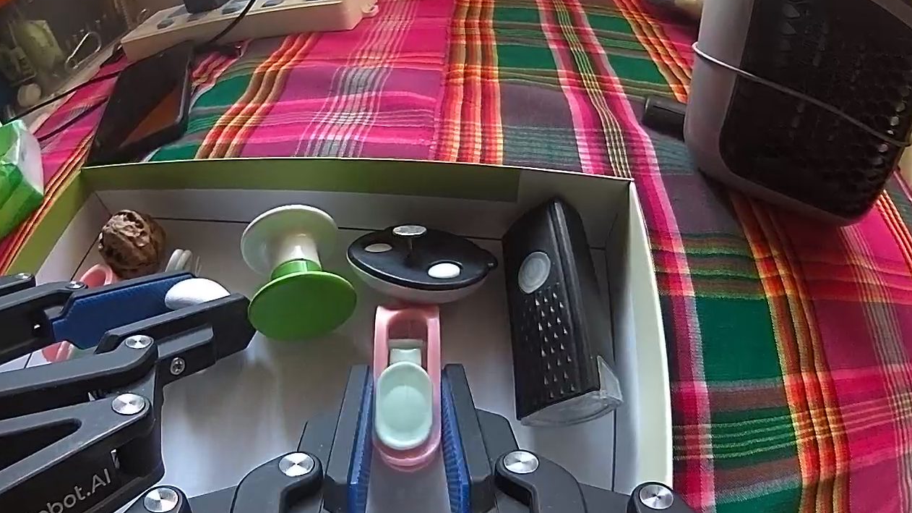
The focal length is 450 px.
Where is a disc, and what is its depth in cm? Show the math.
Location: (420, 257)
Endpoints: (349, 248), (486, 279)
Span in the image = √((486 − 349)² + (279 − 248)²) = 140 px
Real span ≈ 4.4 cm
Distance = focal length × real span ÷ span in the image = 450 × 4.4 ÷ 140 = 14.1 cm
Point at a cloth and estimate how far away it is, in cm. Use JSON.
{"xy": [477, 85], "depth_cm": 23.2}
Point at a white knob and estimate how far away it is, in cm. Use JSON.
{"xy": [195, 293], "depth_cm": 13.4}
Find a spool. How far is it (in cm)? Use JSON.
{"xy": [297, 279], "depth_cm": 12.1}
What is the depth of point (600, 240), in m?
0.147
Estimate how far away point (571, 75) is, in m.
0.235
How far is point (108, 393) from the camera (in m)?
0.081
